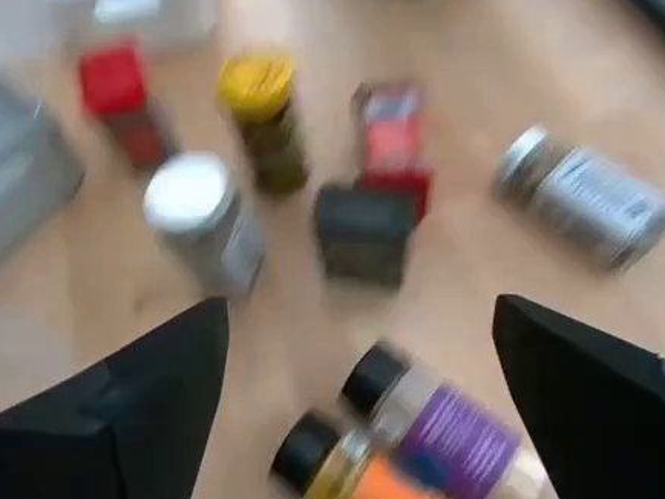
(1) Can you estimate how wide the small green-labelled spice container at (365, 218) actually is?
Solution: 5.3 cm
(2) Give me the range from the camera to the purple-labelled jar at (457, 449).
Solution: 25.6 cm
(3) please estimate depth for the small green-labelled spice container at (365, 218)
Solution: 28.4 cm
